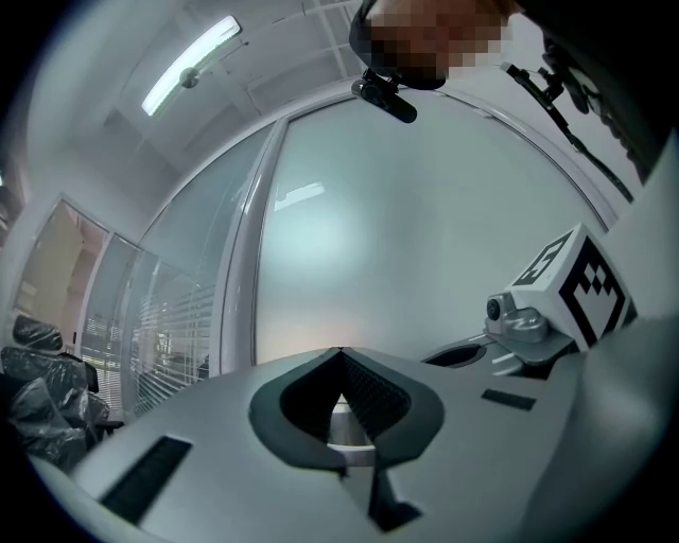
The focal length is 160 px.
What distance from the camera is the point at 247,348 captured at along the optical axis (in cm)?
22.8

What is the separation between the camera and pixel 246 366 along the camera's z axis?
0.212 m

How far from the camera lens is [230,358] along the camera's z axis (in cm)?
20.5

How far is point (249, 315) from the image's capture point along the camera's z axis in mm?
256
